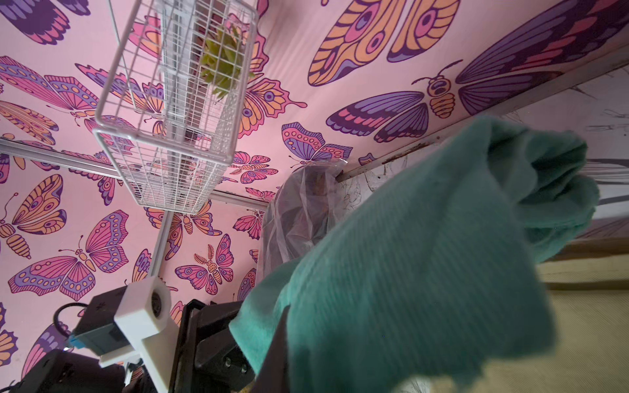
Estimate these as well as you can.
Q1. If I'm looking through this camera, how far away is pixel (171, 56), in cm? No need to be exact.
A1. 27 cm

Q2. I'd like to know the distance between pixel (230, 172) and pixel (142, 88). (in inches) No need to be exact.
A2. 14 in

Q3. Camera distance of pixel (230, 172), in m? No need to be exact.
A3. 0.72 m

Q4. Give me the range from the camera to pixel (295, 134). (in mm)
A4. 474 mm

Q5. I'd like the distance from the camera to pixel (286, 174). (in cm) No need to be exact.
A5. 68 cm

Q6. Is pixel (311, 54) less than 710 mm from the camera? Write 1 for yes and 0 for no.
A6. 1

